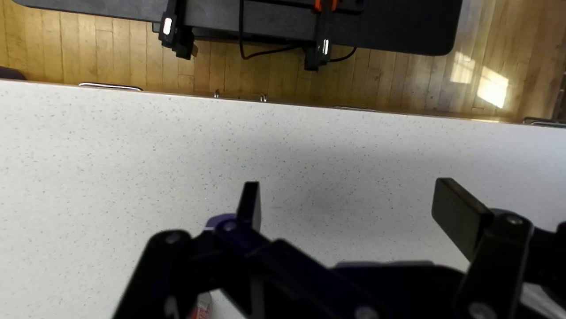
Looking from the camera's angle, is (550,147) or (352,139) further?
(550,147)

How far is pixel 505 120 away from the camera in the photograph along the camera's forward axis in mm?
1504

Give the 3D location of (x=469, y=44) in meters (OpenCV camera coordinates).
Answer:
(0.791, -0.479, 1.392)

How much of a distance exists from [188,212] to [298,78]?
934 mm

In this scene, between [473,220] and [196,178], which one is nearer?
[473,220]

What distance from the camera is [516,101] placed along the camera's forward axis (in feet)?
4.886

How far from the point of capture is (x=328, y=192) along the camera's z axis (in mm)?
515

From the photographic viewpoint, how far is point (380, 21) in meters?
0.462

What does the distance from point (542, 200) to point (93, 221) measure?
0.752 metres

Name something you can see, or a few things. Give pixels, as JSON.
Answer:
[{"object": "can", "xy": [202, 308]}]

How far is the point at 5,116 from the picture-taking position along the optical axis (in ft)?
1.380

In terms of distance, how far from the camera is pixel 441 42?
48.4 centimetres

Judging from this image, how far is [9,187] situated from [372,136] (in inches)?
20.51

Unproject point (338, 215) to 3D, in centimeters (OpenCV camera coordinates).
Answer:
(8.6, 9.7, 52.7)

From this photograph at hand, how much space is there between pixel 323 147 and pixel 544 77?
153.6cm

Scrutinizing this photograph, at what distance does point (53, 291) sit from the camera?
1.580 ft

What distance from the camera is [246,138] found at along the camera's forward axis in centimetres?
47.5

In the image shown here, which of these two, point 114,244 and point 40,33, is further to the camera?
point 40,33
